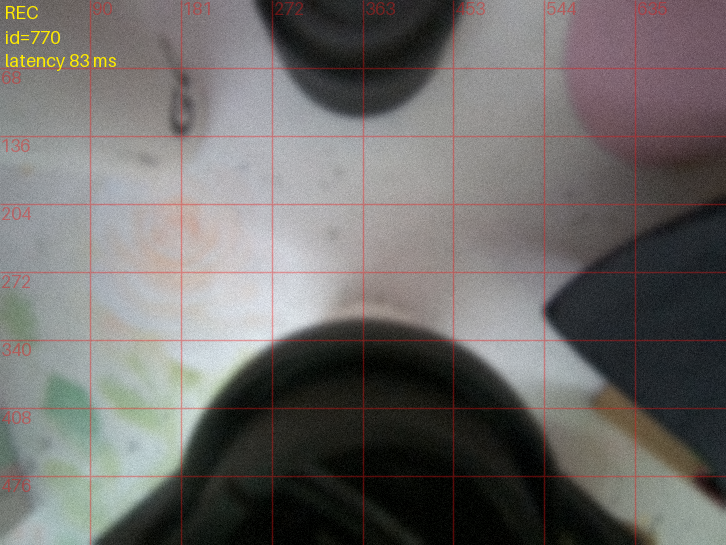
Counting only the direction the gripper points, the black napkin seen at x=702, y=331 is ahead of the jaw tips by 37mm.
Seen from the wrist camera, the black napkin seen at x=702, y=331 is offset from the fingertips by 130mm right.
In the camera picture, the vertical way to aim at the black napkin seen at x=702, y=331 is up.
